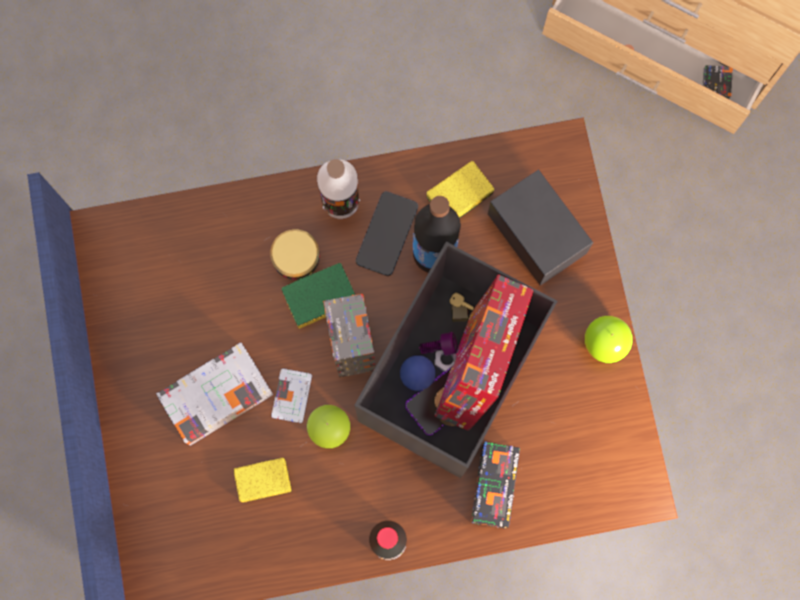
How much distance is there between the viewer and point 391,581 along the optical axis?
3005 mm

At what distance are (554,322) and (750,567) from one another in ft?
3.779

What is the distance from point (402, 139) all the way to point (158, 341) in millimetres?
1222

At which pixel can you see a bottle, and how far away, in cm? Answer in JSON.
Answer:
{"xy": [388, 539], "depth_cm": 190.4}

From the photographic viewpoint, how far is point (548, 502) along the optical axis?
2145mm

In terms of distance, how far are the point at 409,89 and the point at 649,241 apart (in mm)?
729

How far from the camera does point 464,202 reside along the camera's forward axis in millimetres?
2229

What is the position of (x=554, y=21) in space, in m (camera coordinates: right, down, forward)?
(0.390, -0.703, 3.183)

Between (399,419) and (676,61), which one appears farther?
(676,61)

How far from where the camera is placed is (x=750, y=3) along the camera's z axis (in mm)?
2627

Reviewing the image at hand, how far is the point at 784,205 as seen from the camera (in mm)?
3204

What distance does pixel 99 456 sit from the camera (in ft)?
6.953

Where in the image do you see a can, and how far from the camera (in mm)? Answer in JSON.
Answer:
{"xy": [295, 254], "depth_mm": 2199}

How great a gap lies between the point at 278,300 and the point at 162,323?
206 mm

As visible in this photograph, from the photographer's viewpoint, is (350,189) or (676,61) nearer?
(350,189)

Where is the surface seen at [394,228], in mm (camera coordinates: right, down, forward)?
(-10, -127, 2237)

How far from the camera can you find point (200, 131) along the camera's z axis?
3.241 meters

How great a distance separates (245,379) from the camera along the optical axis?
2.127 metres

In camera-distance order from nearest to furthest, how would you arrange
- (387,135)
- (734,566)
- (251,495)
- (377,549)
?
1. (377,549)
2. (251,495)
3. (734,566)
4. (387,135)
